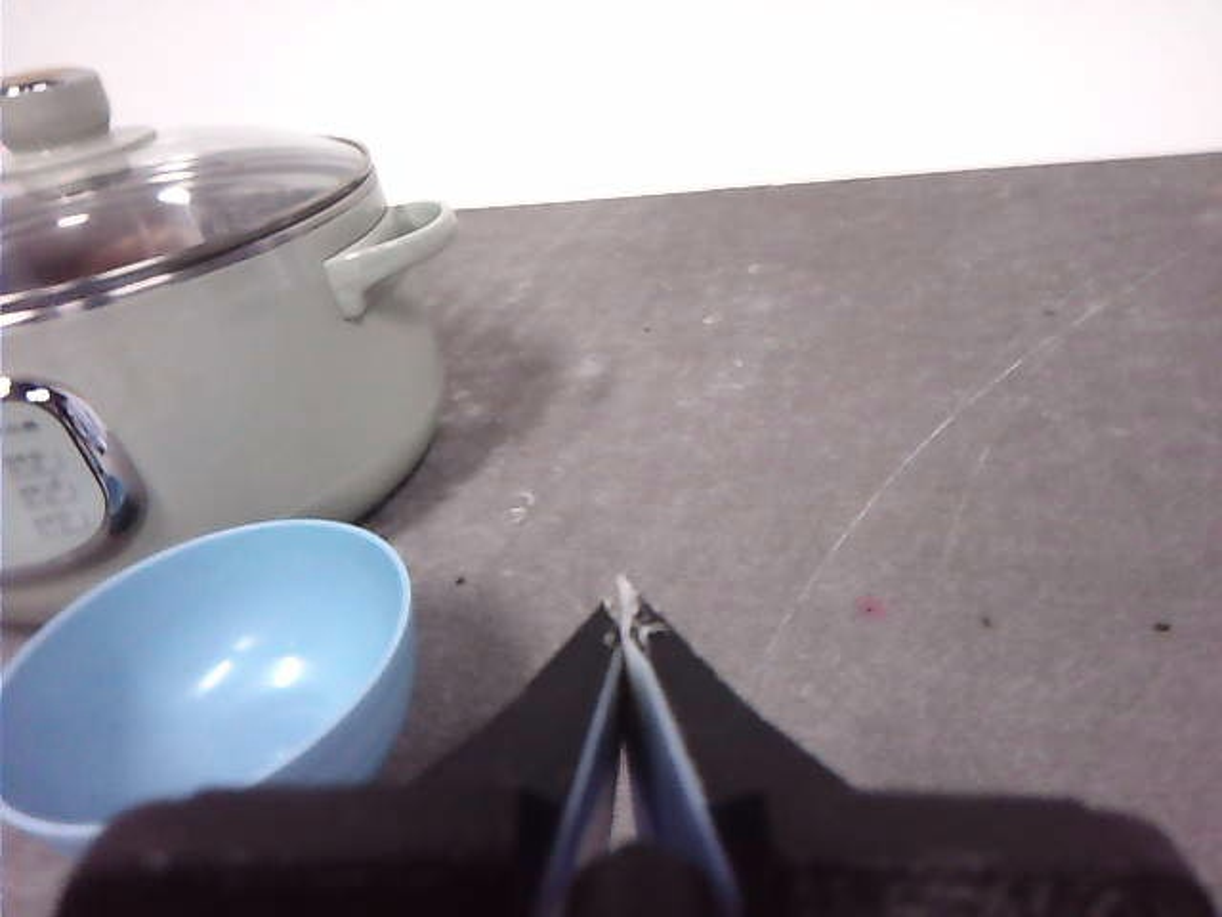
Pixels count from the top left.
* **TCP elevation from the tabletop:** 12.4 centimeters
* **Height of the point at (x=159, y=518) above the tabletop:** 5.7 centimeters
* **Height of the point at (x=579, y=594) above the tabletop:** 0.0 centimeters
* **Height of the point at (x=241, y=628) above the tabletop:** 2.8 centimeters
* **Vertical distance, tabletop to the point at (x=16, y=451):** 9.7 centimeters
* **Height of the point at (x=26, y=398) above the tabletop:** 11.2 centimeters
